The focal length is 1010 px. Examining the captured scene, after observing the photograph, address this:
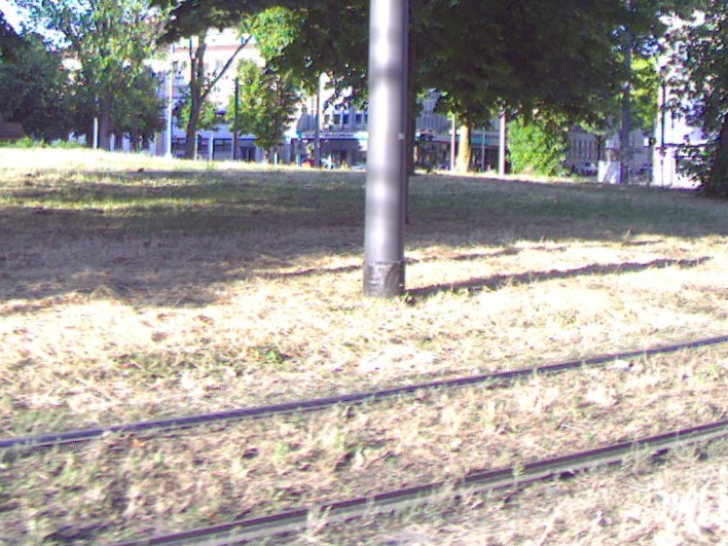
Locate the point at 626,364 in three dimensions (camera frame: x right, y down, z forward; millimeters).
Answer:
(1803, 600, 7913)

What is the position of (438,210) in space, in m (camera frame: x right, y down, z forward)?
(1.16, -1.00, 17.35)

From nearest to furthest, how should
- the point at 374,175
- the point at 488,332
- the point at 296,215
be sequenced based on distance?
the point at 488,332
the point at 374,175
the point at 296,215

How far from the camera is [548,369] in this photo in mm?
7596

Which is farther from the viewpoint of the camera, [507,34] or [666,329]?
[507,34]

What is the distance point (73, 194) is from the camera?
52.2 feet

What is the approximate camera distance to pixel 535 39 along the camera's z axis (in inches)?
651

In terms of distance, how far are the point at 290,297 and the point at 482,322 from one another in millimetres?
1665

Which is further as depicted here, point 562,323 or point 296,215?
point 296,215

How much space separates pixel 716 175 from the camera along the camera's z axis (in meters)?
30.4

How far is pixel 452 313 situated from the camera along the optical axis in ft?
30.4

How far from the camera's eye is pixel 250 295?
8.72 meters

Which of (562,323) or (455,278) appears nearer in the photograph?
(562,323)

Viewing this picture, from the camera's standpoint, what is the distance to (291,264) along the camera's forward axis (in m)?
10.5

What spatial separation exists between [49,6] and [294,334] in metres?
58.9

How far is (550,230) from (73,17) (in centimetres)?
5188

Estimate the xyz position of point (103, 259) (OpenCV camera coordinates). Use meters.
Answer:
(-2.57, -0.10, 9.83)

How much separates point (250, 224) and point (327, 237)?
1.14 metres

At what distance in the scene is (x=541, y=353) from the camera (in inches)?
322

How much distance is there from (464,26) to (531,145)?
144 feet

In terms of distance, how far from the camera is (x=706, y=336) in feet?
30.7

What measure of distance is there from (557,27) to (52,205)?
9.30 m

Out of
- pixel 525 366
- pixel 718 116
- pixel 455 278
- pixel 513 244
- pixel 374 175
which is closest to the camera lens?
pixel 525 366
